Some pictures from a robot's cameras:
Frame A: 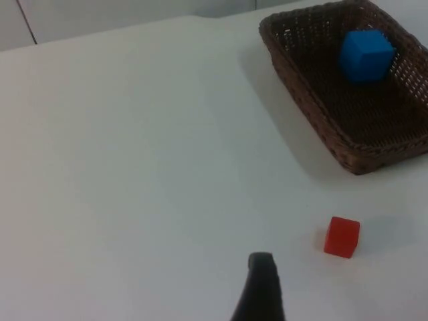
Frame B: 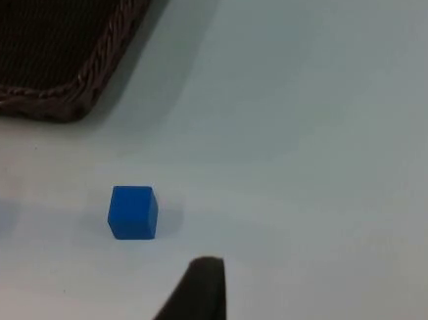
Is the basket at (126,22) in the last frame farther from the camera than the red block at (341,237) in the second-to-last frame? yes
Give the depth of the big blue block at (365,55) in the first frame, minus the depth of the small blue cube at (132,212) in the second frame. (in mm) 140 millimetres
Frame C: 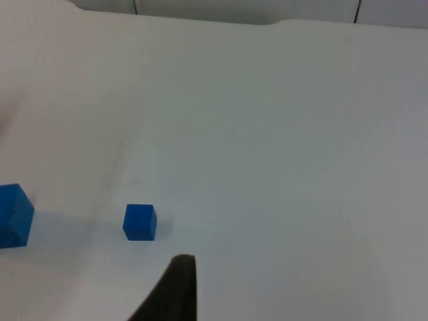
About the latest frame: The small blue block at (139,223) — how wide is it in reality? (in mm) 32 millimetres
